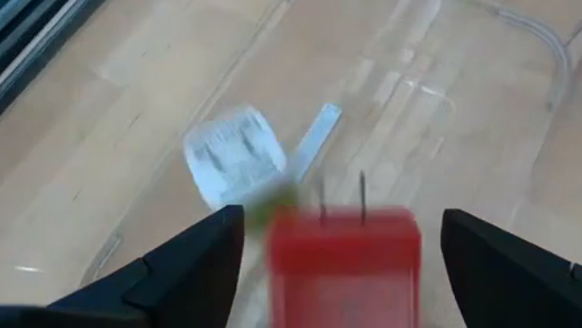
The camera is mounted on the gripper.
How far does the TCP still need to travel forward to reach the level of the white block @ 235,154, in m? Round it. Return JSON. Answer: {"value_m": 0.05}
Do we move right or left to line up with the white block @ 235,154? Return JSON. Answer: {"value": "left"}
